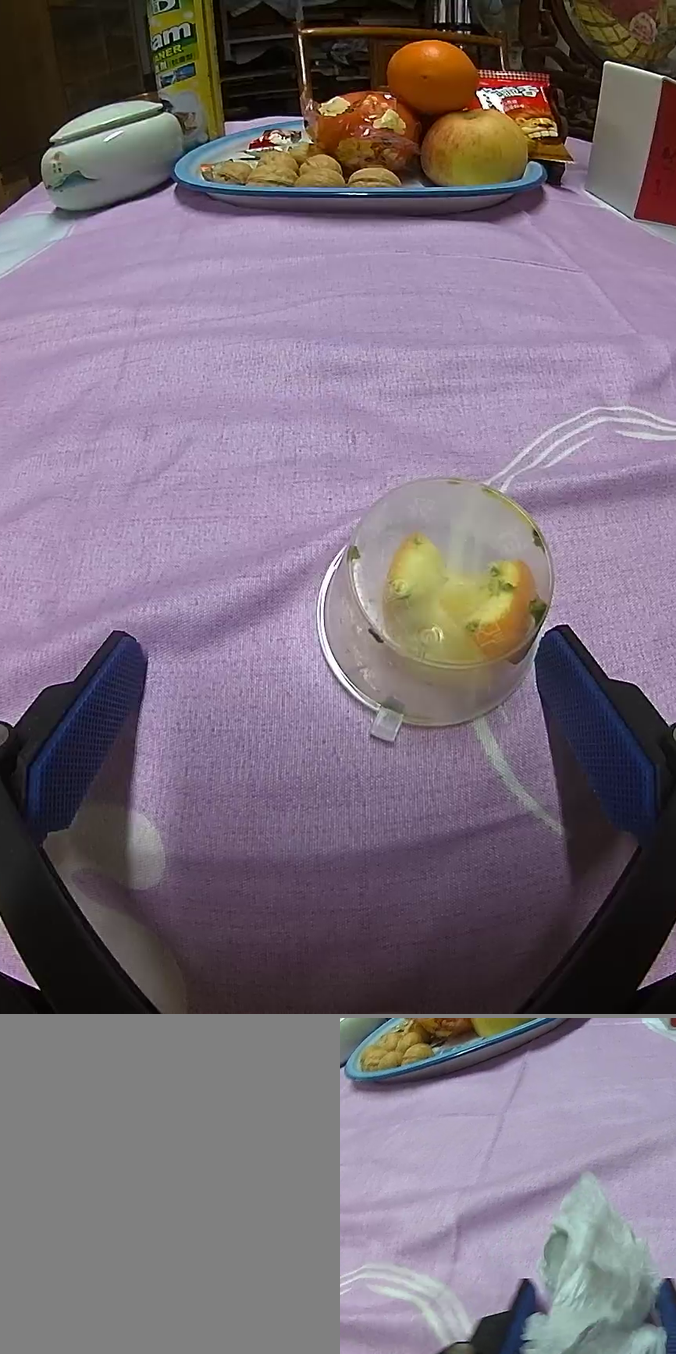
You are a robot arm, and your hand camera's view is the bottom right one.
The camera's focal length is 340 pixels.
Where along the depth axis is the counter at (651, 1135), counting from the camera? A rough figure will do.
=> 173mm
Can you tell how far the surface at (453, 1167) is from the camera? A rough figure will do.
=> 202mm
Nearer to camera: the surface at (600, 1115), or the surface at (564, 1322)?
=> The surface at (564, 1322)
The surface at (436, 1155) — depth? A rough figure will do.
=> 216mm
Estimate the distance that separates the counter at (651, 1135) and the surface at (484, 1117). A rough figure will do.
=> 111mm
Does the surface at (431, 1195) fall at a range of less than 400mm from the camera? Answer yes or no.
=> Yes
